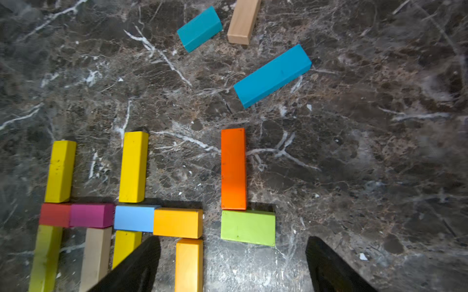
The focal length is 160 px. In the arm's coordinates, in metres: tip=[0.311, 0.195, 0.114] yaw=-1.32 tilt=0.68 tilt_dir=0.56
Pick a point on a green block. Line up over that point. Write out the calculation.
Green block: pixel (248, 227)
Where the gripper would land: (252, 214)
Error right in the image ~ -0.004 m
Error up in the image ~ -0.013 m
Image right, in the arm's axes = (cos(yaw), sin(yaw)) = (cos(-1.32), sin(-1.32)) = (0.248, -0.969)
Image up, in the arm's axes = (-sin(yaw), cos(yaw)) = (0.969, 0.248)
Move = error right * image right + error up * image up = -0.004 * (0.248, -0.969) + (-0.013) * (0.969, 0.248) = (-0.014, 0.001) m
Target = tip + move = (0.311, 0.195) + (-0.014, 0.001) = (0.297, 0.196) m
Length of the move = sqrt((-0.014)**2 + 0.001**2) = 0.014 m
Lined up before moving (within 0.02 m)? 0.014 < 0.02, so yes
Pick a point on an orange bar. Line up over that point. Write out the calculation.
Orange bar: pixel (233, 168)
Where the gripper would land: (252, 214)
Error right in the image ~ -0.021 m
Error up in the image ~ 0.047 m
Image right, in the arm's axes = (cos(yaw), sin(yaw)) = (cos(-1.32), sin(-1.32)) = (0.248, -0.969)
Image up, in the arm's axes = (-sin(yaw), cos(yaw)) = (0.969, 0.248)
Move = error right * image right + error up * image up = -0.021 * (0.248, -0.969) + 0.047 * (0.969, 0.248) = (0.040, 0.032) m
Target = tip + move = (0.311, 0.195) + (0.040, 0.032) = (0.351, 0.227) m
Length of the move = sqrt(0.040**2 + 0.032**2) = 0.051 m
Lined up before moving (within 0.02 m)? 0.051 >= 0.02, so no
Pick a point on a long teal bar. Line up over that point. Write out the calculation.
Long teal bar: pixel (272, 76)
Where the gripper would land: (252, 214)
Error right in the image ~ 0.027 m
Error up in the image ~ 0.150 m
Image right, in the arm's axes = (cos(yaw), sin(yaw)) = (cos(-1.32), sin(-1.32)) = (0.248, -0.969)
Image up, in the arm's axes = (-sin(yaw), cos(yaw)) = (0.969, 0.248)
Move = error right * image right + error up * image up = 0.027 * (0.248, -0.969) + 0.150 * (0.969, 0.248) = (0.152, 0.011) m
Target = tip + move = (0.311, 0.195) + (0.152, 0.011) = (0.463, 0.206) m
Length of the move = sqrt(0.152**2 + 0.011**2) = 0.152 m
Lined up before moving (within 0.02 m)? 0.152 >= 0.02, so no
